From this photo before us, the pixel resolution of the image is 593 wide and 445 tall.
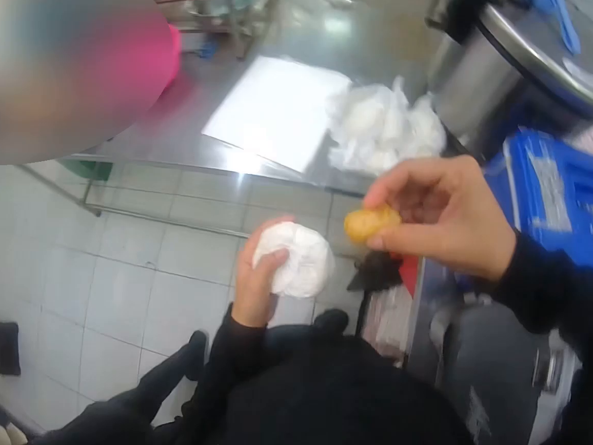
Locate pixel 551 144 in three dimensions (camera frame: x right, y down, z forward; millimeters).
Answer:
(389, -129, 357)

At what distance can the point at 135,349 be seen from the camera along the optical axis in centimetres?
131.9

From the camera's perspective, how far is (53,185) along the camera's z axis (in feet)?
4.425

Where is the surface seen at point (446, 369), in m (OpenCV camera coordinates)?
(0.278, 0.268, 0.491)

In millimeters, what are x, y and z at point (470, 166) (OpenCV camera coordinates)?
(110, -37, 178)

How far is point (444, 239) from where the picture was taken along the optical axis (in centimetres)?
18.0

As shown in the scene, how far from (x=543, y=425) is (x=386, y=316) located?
1019mm

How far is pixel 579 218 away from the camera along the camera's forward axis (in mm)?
318

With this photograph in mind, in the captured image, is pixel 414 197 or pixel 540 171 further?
pixel 540 171

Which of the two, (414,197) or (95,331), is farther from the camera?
(95,331)

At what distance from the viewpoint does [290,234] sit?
331mm

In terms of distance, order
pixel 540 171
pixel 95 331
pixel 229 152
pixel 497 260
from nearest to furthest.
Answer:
pixel 497 260, pixel 540 171, pixel 229 152, pixel 95 331

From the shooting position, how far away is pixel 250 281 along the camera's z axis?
0.342 m

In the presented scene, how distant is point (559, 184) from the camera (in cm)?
33.4

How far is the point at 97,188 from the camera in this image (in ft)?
4.961

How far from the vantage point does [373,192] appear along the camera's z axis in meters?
0.206

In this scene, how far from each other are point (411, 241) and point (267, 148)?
0.526 m

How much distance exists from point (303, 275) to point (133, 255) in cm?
140.7

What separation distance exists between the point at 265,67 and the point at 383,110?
340 mm

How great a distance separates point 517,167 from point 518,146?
3.5 cm

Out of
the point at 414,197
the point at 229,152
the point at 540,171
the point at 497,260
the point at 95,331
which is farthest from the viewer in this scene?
the point at 95,331

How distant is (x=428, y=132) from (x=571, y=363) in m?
0.533
